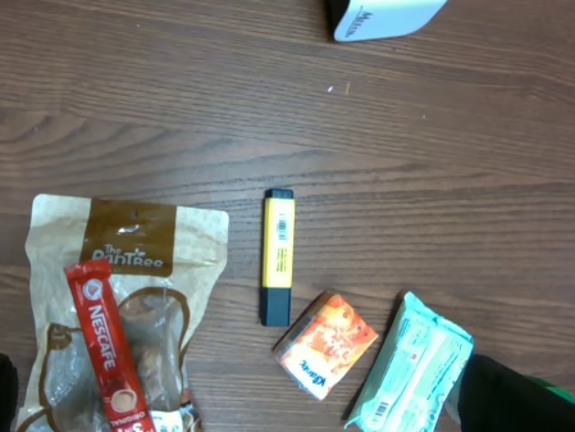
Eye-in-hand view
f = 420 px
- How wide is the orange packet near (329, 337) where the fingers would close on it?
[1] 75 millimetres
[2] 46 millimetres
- [1] 75 millimetres
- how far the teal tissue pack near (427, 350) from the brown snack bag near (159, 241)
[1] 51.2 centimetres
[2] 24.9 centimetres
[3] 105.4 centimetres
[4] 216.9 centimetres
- [2] 24.9 centimetres
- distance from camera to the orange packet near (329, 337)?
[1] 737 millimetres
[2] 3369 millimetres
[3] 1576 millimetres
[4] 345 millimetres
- [4] 345 millimetres
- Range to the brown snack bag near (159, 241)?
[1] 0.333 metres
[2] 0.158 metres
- [1] 0.333 metres
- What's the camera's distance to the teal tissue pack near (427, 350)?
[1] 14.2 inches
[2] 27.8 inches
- [1] 14.2 inches
